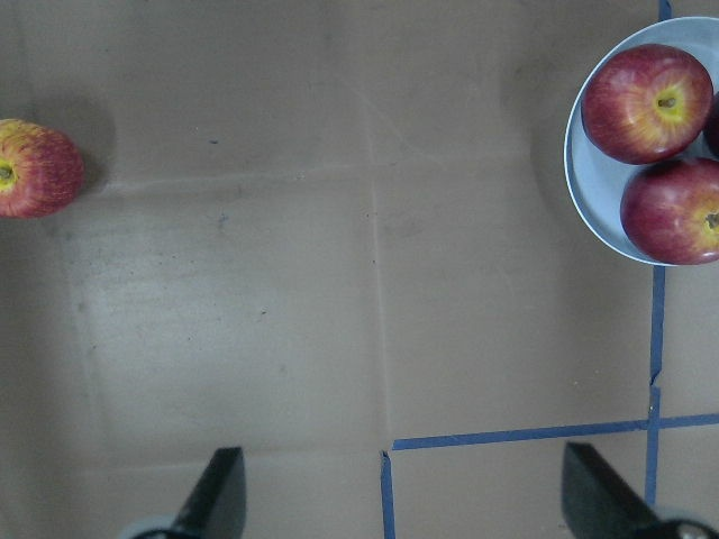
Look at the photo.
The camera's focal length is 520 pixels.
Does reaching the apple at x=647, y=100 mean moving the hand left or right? right
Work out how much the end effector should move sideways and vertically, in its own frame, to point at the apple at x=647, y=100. 16.9 centimetres right, 14.8 centimetres up
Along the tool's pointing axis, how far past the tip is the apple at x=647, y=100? 19.0 centimetres
